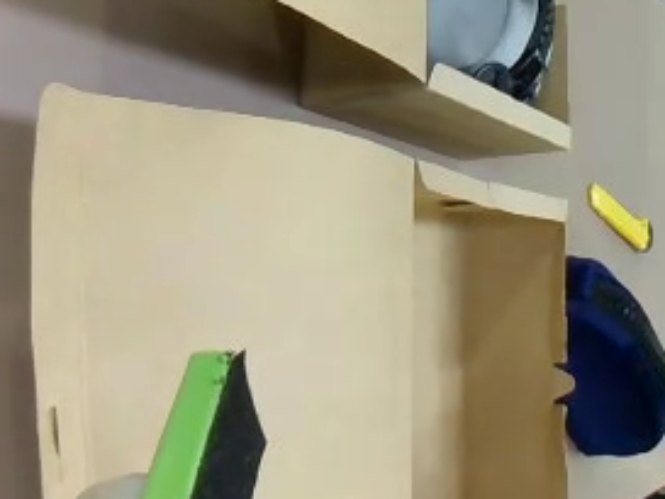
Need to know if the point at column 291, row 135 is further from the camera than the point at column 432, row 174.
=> no
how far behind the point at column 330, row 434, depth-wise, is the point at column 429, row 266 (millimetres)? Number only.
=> 215
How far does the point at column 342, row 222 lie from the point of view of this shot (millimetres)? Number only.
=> 383
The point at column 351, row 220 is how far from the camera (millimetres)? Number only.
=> 387
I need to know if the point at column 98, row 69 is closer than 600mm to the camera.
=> yes
